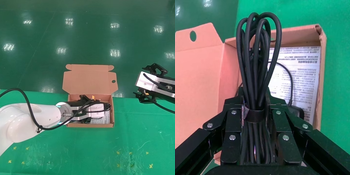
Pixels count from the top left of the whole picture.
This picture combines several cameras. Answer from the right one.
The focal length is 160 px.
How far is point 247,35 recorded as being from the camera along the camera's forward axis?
13.7 cm

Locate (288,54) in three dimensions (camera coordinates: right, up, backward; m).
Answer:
(0.043, 0.056, -0.277)

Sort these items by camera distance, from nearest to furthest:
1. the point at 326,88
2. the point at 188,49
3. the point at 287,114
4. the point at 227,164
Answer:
the point at 227,164 < the point at 287,114 < the point at 326,88 < the point at 188,49

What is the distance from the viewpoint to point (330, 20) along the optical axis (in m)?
0.252

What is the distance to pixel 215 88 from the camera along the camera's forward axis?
29.8 centimetres

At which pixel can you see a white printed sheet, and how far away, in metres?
[305,66], 0.262 metres

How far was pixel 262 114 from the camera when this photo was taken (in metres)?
0.144

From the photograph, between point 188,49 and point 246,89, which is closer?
point 246,89

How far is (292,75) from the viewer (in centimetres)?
27.2

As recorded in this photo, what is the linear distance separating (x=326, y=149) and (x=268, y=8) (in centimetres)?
28.2

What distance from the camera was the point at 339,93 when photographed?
0.241m

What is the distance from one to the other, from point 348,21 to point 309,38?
5.8 centimetres

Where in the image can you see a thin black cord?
[291,83]

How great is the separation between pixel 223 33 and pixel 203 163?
32.1cm

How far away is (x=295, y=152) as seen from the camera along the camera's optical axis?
8.6cm

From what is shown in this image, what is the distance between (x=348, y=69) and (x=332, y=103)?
5.3 cm

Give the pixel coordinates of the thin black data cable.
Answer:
(257,54)

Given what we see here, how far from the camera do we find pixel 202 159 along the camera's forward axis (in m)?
0.093

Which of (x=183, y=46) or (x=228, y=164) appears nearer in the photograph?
(x=228, y=164)

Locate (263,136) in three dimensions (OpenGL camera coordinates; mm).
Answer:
(0, -45, -145)

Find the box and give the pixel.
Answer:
(321,62)
